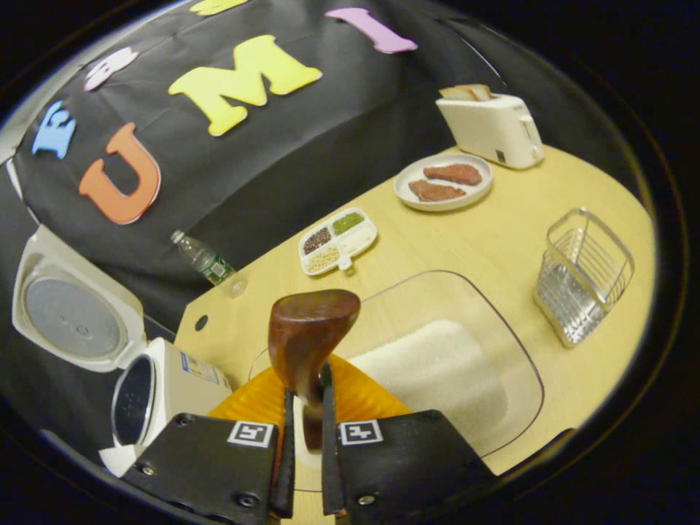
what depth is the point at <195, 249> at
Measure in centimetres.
41
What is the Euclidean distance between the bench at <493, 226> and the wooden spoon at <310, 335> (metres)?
0.34
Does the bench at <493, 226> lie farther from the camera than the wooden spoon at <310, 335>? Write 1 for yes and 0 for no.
1
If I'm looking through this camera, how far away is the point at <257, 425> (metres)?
0.06
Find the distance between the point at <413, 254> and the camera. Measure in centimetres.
35
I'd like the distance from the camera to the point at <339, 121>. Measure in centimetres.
51
